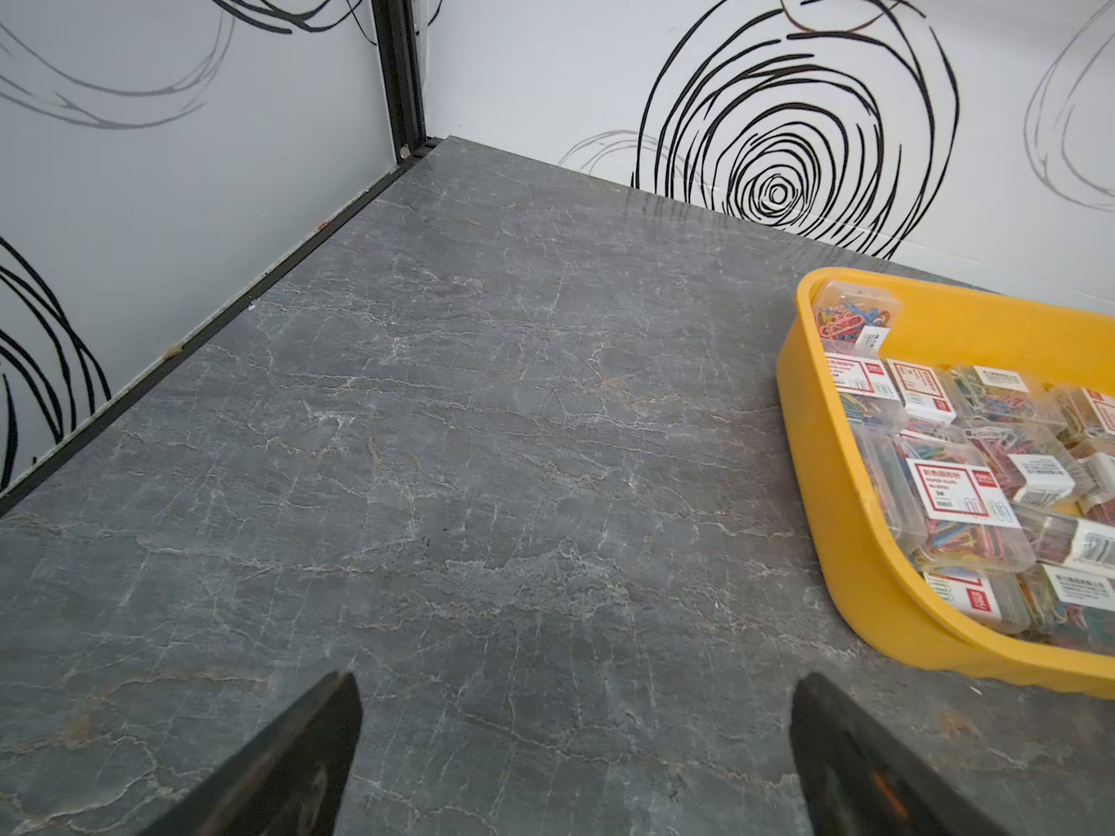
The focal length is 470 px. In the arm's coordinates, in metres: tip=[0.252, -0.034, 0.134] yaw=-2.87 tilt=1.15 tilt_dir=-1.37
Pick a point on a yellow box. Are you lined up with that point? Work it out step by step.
Yellow box: at (925, 625)
Spot straight below the gripper: (527, 760)
Error right in the image ≈ 0.161 m
Error up in the image ≈ 0.041 m
Image right, in the arm's axes = (cos(yaw), sin(yaw)) = (cos(-2.87), sin(-2.87)) = (-0.963, -0.268)
Image up, in the arm's axes = (-sin(yaw), cos(yaw)) = (0.268, -0.963)
Move = error right × image right + error up × image up = 0.161 × (-0.963, -0.268) + 0.041 × (0.268, -0.963) = (-0.144, -0.083) m
New position = tip + move = (0.252, -0.034) + (-0.144, -0.083) = (0.108, -0.117) m
Length of the move = √((-0.144)² + (-0.083)²) = 0.166 m
Lined up (within 0.02 m)? 0.166 ≥ 0.02, so no
